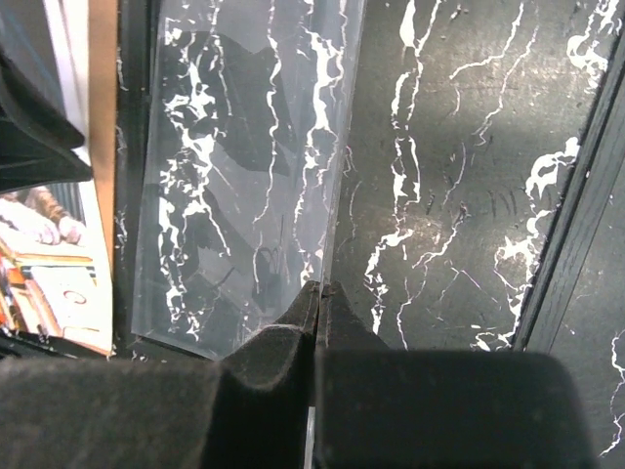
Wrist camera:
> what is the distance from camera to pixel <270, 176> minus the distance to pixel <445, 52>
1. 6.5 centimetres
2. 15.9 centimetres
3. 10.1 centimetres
1
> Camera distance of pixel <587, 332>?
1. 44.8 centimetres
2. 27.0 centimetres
2
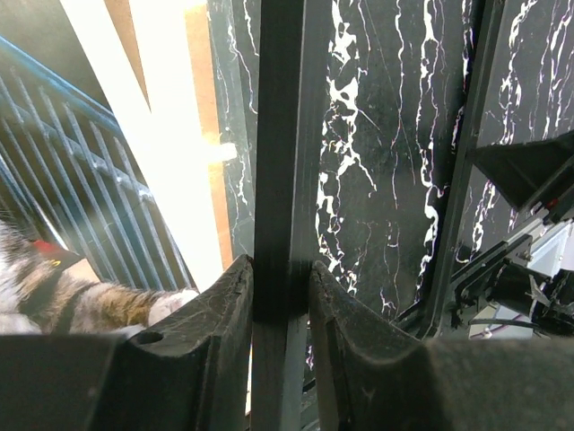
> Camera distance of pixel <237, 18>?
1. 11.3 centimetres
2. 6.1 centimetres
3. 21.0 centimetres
3
